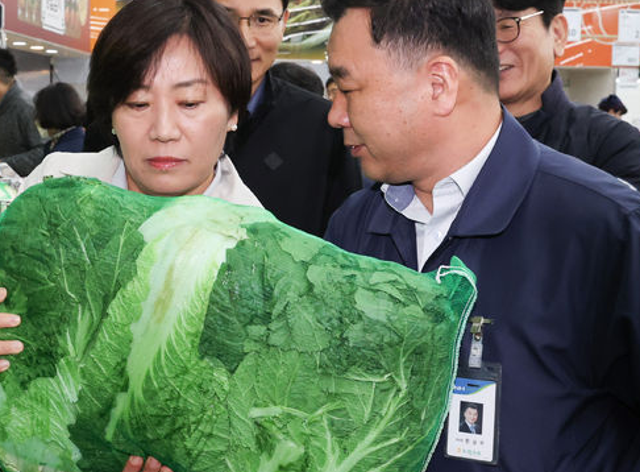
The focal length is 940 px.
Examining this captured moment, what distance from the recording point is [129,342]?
0.98m

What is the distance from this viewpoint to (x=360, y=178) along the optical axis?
2397 mm

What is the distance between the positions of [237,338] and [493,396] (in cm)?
37

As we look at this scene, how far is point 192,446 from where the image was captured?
0.98m

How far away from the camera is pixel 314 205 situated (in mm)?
2301

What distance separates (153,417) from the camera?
38.6 inches

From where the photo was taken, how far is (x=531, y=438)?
3.88 ft

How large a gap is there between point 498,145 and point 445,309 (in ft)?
1.28

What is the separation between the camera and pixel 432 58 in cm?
132

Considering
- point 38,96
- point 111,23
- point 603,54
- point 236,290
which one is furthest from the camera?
point 603,54

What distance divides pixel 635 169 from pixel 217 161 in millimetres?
1536

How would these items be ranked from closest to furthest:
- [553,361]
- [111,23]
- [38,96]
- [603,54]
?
[553,361] < [111,23] < [38,96] < [603,54]

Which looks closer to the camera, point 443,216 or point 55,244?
point 55,244

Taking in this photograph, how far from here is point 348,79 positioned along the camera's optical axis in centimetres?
134

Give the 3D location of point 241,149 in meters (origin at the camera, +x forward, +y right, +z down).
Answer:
(2.32, -0.19, -0.21)

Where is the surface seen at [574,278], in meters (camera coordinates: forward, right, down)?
(1.21, 0.32, 0.05)

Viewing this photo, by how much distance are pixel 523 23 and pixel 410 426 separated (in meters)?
1.87

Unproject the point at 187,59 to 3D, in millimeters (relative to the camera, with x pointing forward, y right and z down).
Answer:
(1501, -211, -280)

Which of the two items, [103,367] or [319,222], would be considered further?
[319,222]

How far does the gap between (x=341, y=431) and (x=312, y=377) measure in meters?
0.07

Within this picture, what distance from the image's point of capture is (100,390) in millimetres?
998

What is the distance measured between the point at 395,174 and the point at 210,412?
1.71 ft

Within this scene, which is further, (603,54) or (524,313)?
(603,54)
